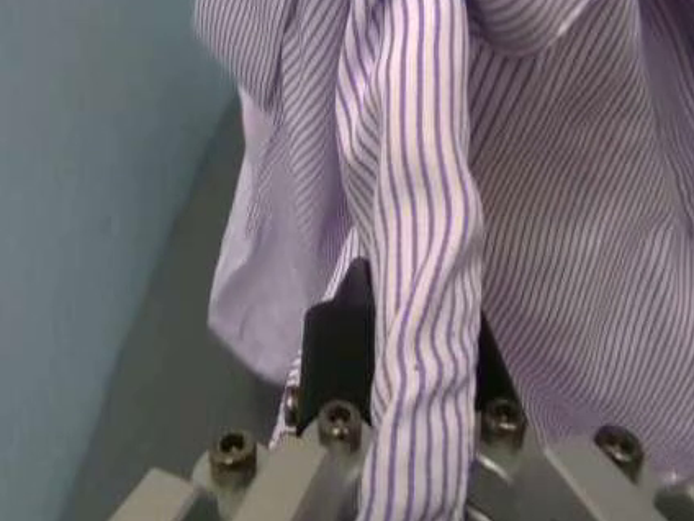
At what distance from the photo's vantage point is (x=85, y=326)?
1.896 feet

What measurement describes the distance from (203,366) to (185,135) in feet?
0.916

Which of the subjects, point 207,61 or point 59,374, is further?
point 207,61

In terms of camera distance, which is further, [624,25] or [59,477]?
[59,477]

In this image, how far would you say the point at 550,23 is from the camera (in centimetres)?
13.0

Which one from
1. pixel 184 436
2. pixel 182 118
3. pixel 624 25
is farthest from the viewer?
pixel 182 118

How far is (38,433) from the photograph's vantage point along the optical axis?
520 mm

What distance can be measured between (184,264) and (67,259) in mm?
142

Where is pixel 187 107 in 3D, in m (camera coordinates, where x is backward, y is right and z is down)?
(-0.739, -0.222, -0.159)

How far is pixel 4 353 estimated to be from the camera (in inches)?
19.29

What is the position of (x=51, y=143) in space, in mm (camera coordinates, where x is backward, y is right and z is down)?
(-543, -306, -91)

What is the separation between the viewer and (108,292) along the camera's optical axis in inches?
23.91

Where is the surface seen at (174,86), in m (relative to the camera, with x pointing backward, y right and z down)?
(-0.716, -0.233, -0.175)

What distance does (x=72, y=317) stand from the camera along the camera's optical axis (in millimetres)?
563

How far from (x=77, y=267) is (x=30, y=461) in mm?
157

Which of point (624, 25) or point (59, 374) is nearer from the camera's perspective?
point (624, 25)

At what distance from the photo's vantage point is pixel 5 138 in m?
0.499

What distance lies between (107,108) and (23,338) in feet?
0.715

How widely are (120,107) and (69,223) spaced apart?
12.9 cm

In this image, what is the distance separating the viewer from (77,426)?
22.24 inches

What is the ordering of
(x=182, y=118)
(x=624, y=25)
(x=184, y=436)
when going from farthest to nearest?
(x=182, y=118)
(x=184, y=436)
(x=624, y=25)

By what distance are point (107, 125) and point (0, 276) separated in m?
0.183

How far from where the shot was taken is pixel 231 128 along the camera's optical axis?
30.09 inches
